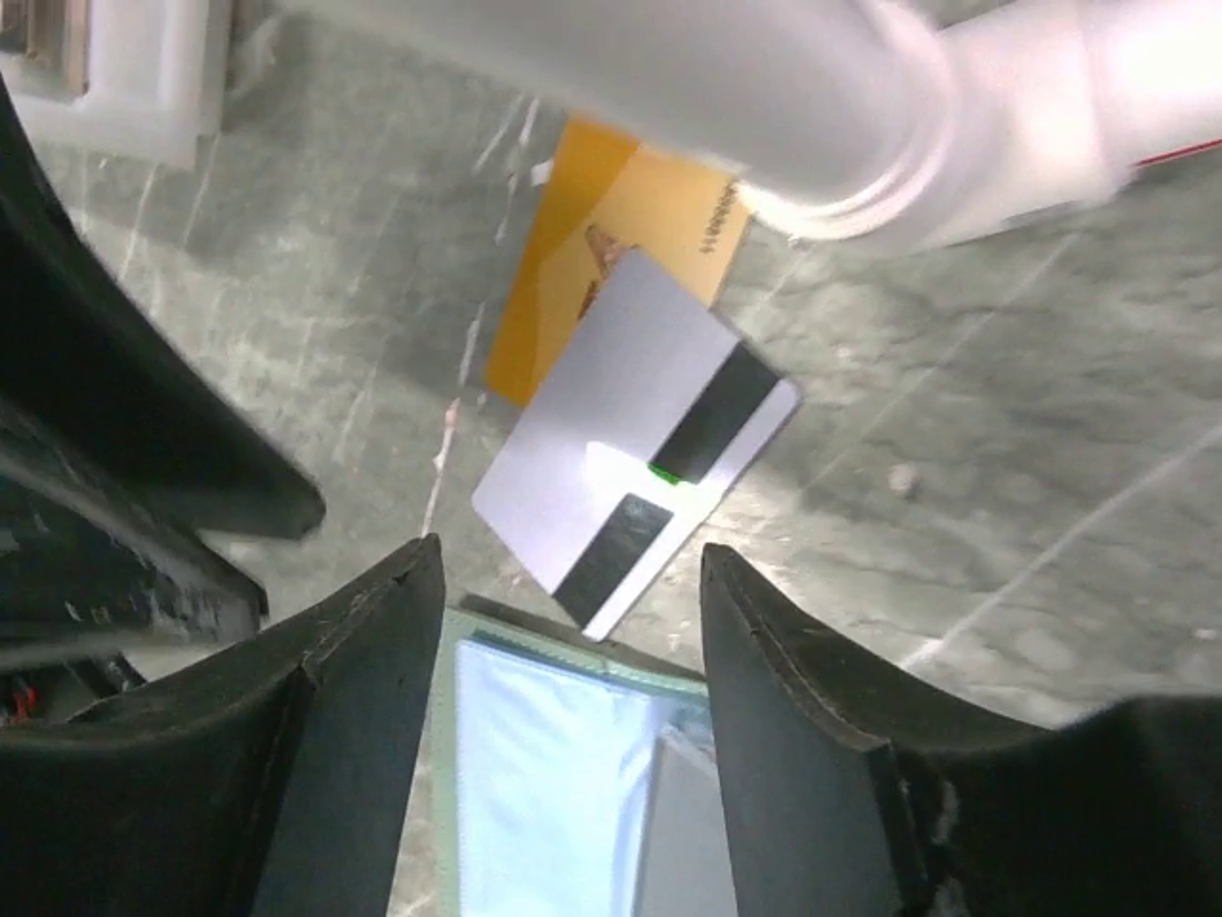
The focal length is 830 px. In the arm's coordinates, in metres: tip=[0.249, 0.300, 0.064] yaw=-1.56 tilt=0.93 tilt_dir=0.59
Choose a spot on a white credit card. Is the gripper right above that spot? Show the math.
White credit card: pixel (659, 405)
Spot straight below the gripper: (708, 511)
Offset right in the image ≈ -0.013 m
Offset up in the image ≈ 0.023 m
Image right, in the arm's axes = (cos(yaw), sin(yaw)) = (cos(-1.56), sin(-1.56)) = (0.011, -1.000)
Image up, in the arm's axes = (-sin(yaw), cos(yaw)) = (1.000, 0.011)
Move = offset right · image right + offset up · image up = -0.013 · (0.011, -1.000) + 0.023 · (1.000, 0.011) = (0.023, 0.013) m
New position = tip + move = (0.249, 0.300) + (0.023, 0.013) = (0.272, 0.313) m
Length of the move = √(0.023² + 0.013²) = 0.026 m
Lined up (within 0.02 m)? 0.026 ≥ 0.02, so no
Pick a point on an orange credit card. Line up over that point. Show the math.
Orange credit card: pixel (632, 199)
Spot straight below the gripper: (708, 511)
Offset right in the image ≈ -0.019 m
Offset up in the image ≈ 0.071 m
Image right, in the arm's axes = (cos(yaw), sin(yaw)) = (cos(-1.56), sin(-1.56)) = (0.011, -1.000)
Image up, in the arm's axes = (-sin(yaw), cos(yaw)) = (1.000, 0.011)
Move = offset right · image right + offset up · image up = -0.019 · (0.011, -1.000) + 0.071 · (1.000, 0.011) = (0.071, 0.020) m
New position = tip + move = (0.249, 0.300) + (0.071, 0.020) = (0.320, 0.320) m
Length of the move = √(0.071² + 0.020²) = 0.074 m
Lined up already (within 0.02 m)? 0.074 ≥ 0.02, so no
